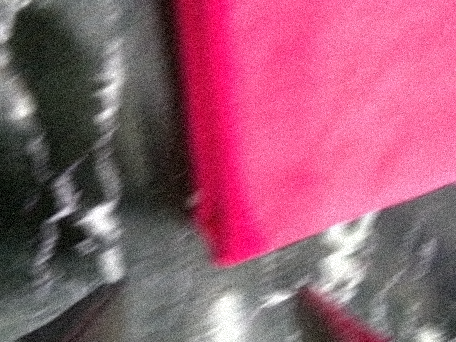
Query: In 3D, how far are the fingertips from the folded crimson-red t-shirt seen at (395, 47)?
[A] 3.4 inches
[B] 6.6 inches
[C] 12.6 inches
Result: A
